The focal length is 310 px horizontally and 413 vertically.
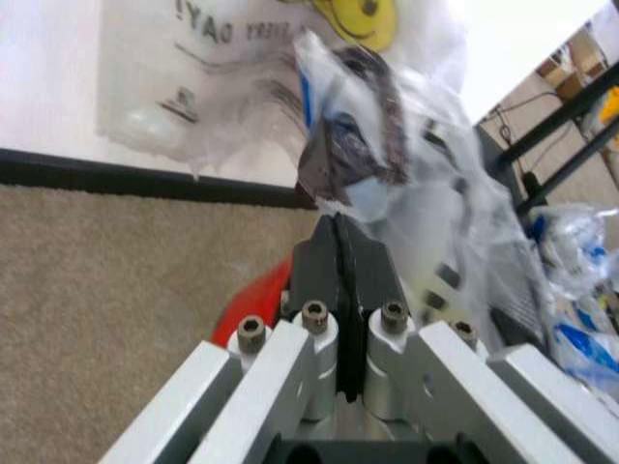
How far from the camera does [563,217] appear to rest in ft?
3.89

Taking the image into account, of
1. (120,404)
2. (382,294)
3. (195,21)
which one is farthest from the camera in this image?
(120,404)

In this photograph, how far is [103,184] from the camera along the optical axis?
473 millimetres

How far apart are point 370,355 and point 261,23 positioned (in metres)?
0.28

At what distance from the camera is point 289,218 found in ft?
2.22

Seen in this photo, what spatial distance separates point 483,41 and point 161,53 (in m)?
0.47

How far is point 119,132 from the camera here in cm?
30.9

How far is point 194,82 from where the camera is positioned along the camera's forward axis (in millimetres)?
293

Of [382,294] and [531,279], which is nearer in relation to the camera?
[382,294]

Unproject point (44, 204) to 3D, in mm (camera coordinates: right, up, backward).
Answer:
(-368, 36, -440)

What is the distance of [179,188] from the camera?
0.53 metres

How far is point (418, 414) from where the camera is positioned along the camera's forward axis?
0.263 ft

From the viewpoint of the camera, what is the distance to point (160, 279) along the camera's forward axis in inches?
19.38

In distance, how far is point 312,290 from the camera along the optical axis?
100mm

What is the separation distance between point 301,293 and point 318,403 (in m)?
0.03

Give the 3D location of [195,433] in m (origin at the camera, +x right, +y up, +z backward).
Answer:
(-0.023, -0.031, -0.067)

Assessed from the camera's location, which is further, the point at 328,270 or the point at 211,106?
the point at 211,106

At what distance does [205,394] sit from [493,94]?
70.1cm

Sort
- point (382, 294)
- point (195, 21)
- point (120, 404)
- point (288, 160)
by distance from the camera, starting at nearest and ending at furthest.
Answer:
point (382, 294) → point (195, 21) → point (120, 404) → point (288, 160)

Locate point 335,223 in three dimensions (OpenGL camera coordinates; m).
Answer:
(0.013, 0.005, -0.136)

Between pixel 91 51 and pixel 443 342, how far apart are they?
39.8 centimetres

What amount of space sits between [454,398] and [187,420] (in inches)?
2.17

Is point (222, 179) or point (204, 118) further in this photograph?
point (222, 179)
